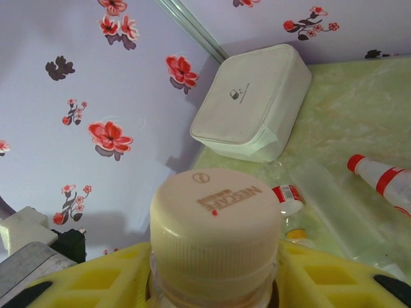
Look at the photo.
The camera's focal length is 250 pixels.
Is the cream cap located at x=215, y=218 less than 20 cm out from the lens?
yep
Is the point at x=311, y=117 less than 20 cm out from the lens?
nope
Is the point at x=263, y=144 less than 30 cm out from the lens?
nope
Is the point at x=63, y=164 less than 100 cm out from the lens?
yep
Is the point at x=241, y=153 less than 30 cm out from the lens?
nope
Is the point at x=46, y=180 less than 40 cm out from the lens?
nope
